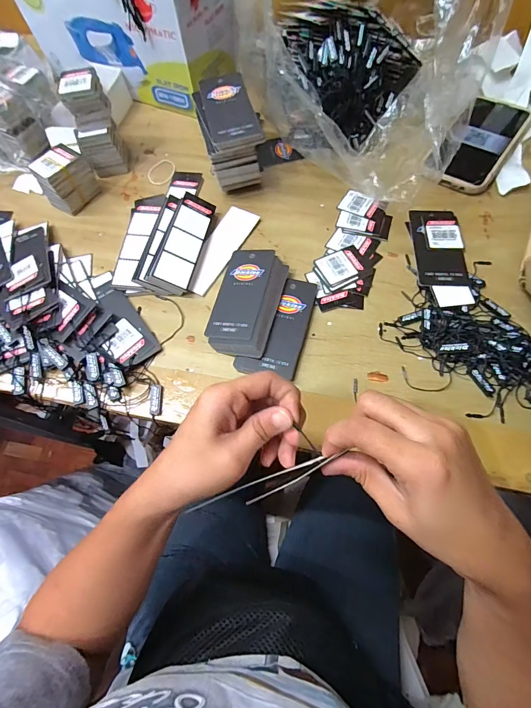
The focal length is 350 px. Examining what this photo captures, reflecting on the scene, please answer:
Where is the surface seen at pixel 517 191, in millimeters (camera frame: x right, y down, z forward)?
(290, -187, 398)

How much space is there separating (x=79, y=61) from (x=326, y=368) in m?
0.571

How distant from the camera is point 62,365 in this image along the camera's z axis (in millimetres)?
329

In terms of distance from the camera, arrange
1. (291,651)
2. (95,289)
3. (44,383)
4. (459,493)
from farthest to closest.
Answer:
(95,289)
(44,383)
(291,651)
(459,493)

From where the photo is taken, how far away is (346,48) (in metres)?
0.405

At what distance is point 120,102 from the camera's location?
0.504m

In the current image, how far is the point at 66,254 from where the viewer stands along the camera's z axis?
1.304 ft

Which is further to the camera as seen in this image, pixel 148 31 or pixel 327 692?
pixel 148 31

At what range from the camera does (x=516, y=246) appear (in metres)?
0.369

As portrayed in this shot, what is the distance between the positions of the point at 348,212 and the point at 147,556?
38.9cm

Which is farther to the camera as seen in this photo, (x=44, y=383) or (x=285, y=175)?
(x=285, y=175)

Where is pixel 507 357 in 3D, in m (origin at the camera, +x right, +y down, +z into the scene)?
(0.214, 0.003, 0.305)

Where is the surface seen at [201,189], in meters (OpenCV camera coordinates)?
(-0.081, -0.207, 0.435)

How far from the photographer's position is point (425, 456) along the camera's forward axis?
16.7 centimetres

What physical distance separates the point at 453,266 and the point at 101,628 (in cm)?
43.9

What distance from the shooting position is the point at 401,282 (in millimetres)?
361

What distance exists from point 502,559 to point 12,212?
1.913 ft

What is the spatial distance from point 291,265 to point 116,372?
0.210 m

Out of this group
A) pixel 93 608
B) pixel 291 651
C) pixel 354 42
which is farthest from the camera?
pixel 354 42

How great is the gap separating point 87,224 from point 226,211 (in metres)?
0.174

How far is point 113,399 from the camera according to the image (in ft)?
1.063

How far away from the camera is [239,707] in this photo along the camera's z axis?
21.8 centimetres

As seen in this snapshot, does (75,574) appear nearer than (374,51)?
Yes
